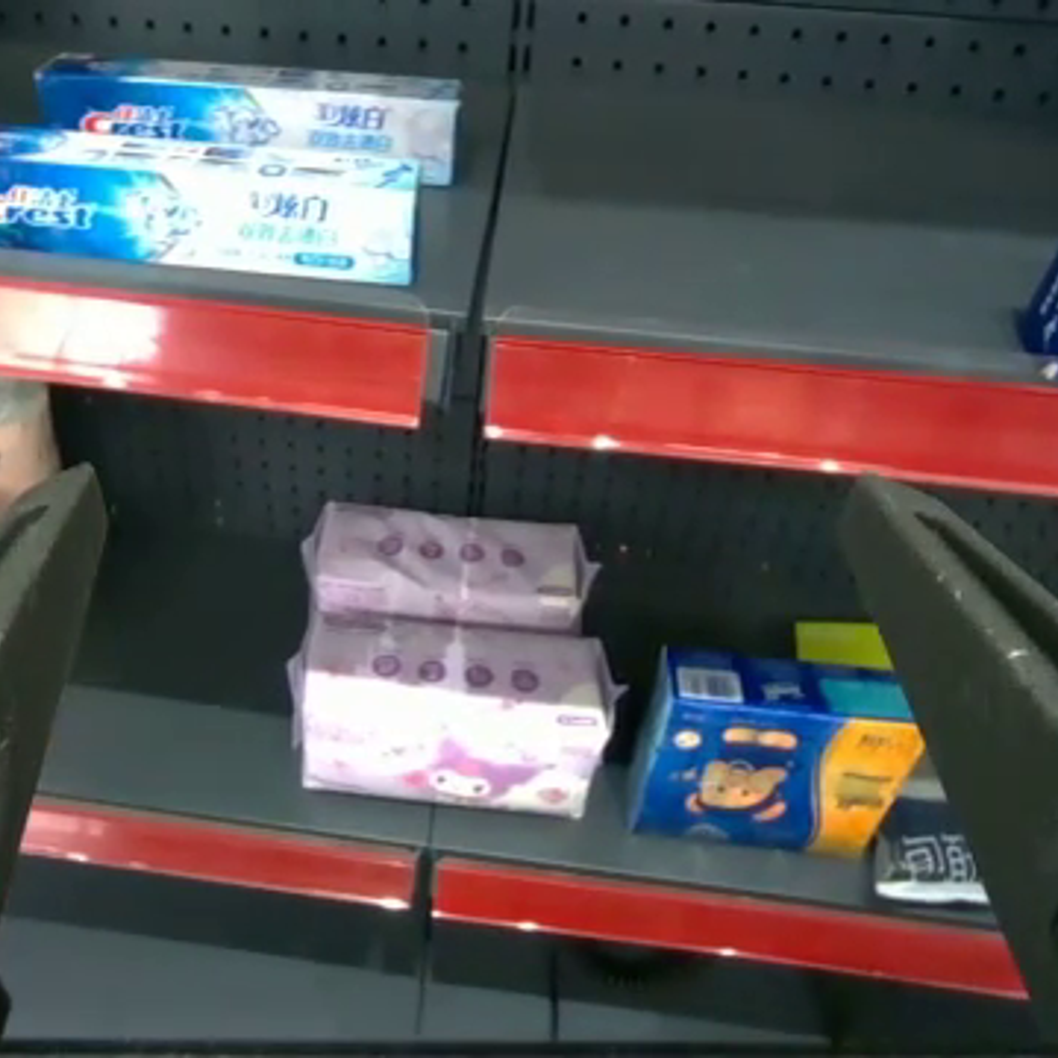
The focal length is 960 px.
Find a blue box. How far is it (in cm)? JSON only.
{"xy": [39, 189], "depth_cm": 37.7}
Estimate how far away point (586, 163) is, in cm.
49.6
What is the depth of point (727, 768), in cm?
60.4
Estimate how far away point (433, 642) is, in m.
0.65
